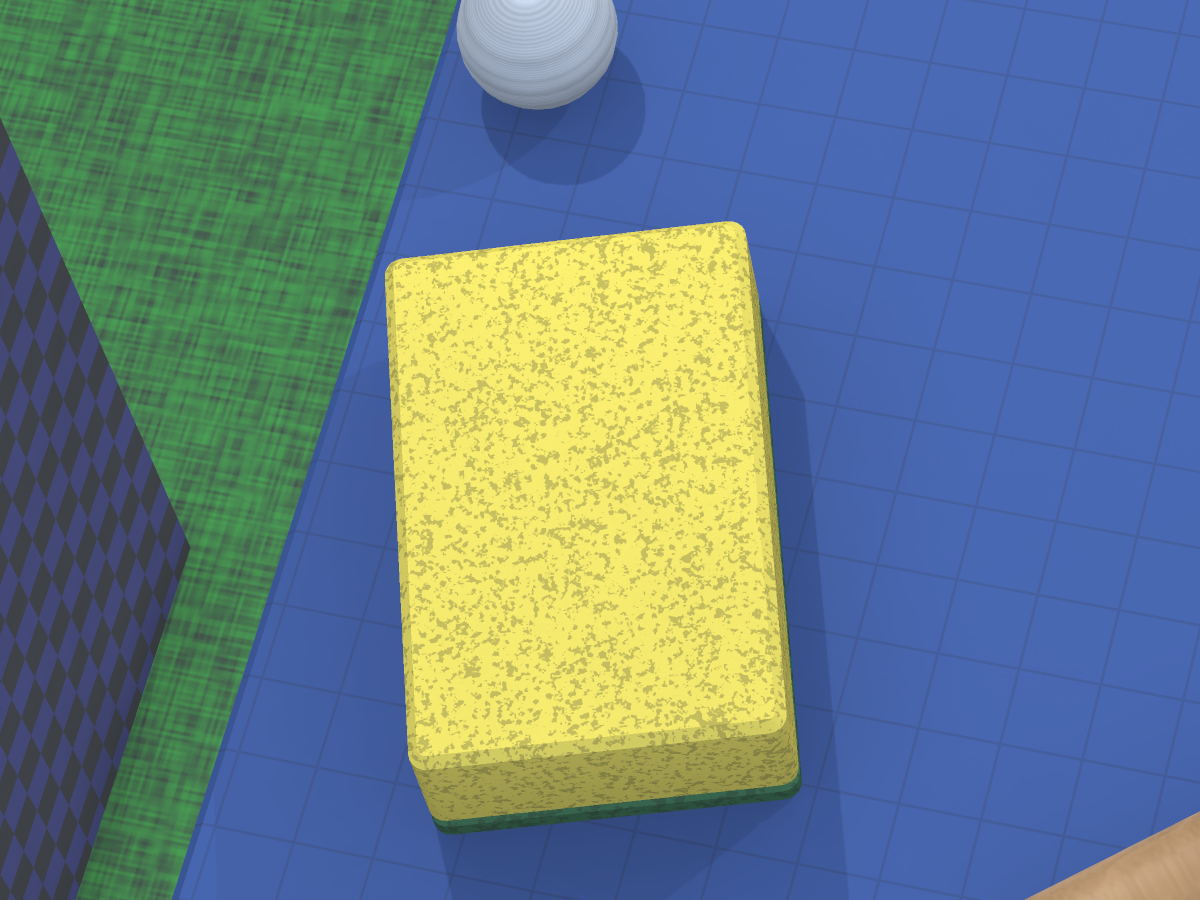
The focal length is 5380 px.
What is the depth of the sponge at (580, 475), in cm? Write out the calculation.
Physical size ≈ 11.5 cm
Edge pixels: (560, 240), (609, 817)
Size in pixels = √((609 - 560)² + (817 - 240)²) = 579 px
Distance from the camera = focal length · physical size / size in pixels = 5380 · 11.5 / 579 = 106.9 cm
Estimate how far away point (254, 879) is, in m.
1.05
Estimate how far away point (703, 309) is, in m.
1.05
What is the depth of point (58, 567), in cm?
165.0
